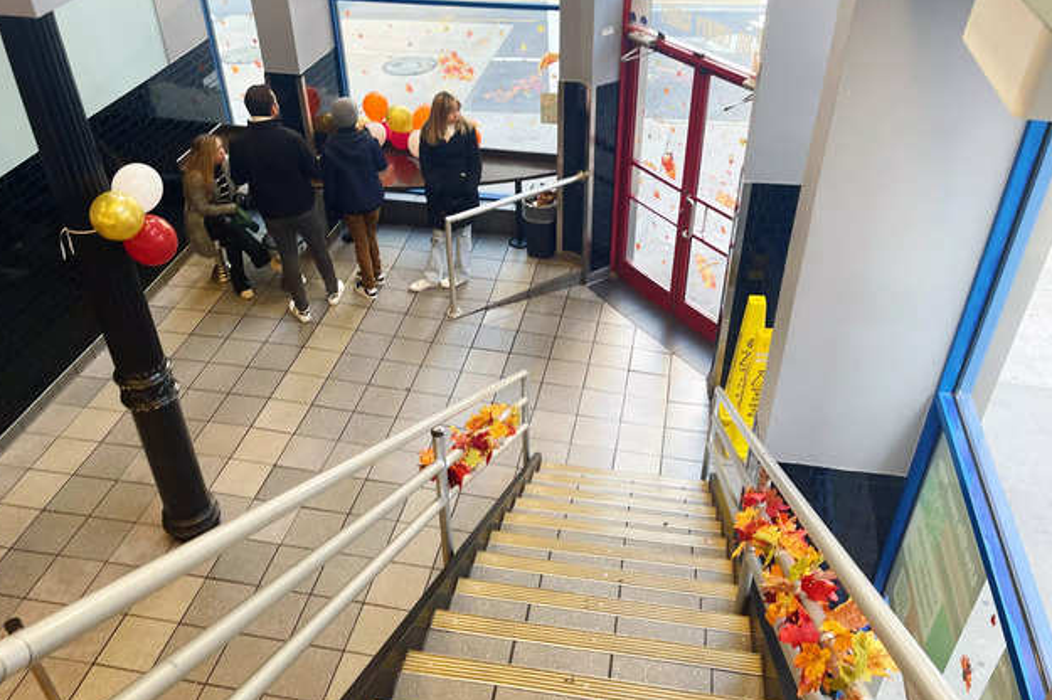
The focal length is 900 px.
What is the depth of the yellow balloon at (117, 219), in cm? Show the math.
Edge pixels: (88, 216), (145, 216)
True span ≈ 23.6 cm
Apparent span = 145 - 88 = 57 px
Depth = focal length · true span / apparent span = 900 · 23.6 / 57 = 372.6 cm
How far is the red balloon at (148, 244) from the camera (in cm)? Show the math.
Edge pixels: (170, 223), (138, 264)
True span ≈ 22.5 cm
Apparent span = √((170 - 138)² + (264 - 223)²) = 52 px
Depth = focal length · true span / apparent span = 900 · 22.5 / 52 = 389.4 cm
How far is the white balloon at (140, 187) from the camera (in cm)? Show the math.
Edge pixels: (117, 169), (162, 199)
True span ≈ 23.6 cm
Apparent span = √((162 - 117)² + (199 - 169)²) = 54 px
Depth = focal length · true span / apparent span = 900 · 23.6 / 54 = 393.3 cm
